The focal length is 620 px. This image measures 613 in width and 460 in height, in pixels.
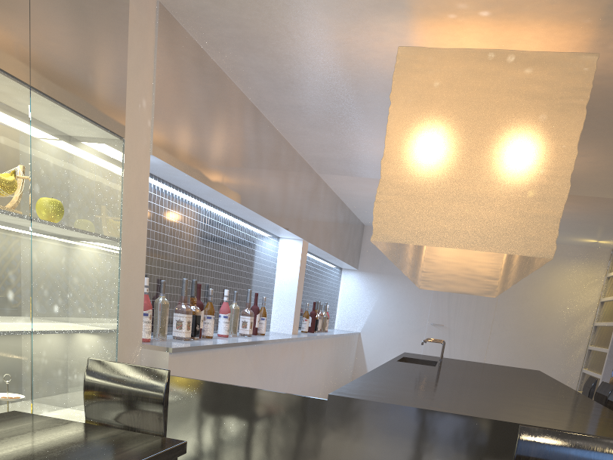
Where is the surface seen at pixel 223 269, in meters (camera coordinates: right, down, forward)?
(-0.34, 0.15, 2.71)

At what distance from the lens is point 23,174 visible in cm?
128

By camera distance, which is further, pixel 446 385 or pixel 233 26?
pixel 446 385

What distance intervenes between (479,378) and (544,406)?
0.76 m

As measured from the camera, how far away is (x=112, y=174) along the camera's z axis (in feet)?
5.24

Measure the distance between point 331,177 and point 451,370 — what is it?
4.15 feet

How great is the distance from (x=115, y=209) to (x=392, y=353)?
387 cm

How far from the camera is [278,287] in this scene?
346 centimetres

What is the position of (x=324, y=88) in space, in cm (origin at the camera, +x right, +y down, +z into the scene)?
(5, -40, 231)

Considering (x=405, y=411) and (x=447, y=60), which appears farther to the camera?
(x=447, y=60)

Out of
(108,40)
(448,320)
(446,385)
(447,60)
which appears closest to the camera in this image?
(108,40)

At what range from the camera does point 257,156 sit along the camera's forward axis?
264 cm

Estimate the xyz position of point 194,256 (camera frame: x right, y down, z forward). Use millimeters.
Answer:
(-406, 90, 2413)

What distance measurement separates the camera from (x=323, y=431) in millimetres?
1534

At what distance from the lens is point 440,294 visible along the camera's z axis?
514 centimetres

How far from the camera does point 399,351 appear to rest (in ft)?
16.9

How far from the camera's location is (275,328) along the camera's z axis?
3431 millimetres

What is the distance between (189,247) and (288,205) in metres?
0.82

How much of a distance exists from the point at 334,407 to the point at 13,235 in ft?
2.61

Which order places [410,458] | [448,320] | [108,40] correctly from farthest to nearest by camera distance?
[448,320] > [108,40] > [410,458]

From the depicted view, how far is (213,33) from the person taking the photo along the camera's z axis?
199 cm

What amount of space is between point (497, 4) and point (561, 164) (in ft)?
1.15

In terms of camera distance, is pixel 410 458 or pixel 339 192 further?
pixel 339 192
